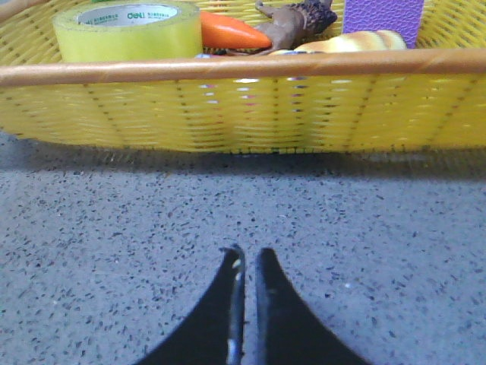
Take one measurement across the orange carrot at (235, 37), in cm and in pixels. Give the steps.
Real span ≈ 2.6 cm
Opposite edges: (235, 49), (236, 19)
Span in pixels = √((236 − 235)² + (49 − 19)²) = 30 px
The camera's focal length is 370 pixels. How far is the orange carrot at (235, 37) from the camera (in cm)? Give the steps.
Distance from the camera = focal length × real span / span in pixels = 370 × 2.6 / 30 = 32.1 cm
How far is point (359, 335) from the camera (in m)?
0.141
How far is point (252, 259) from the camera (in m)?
0.104
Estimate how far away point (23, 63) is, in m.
0.281
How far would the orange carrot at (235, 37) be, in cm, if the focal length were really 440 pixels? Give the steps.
Distance from the camera = focal length × real span / span in pixels = 440 × 2.6 / 30 = 38.1 cm
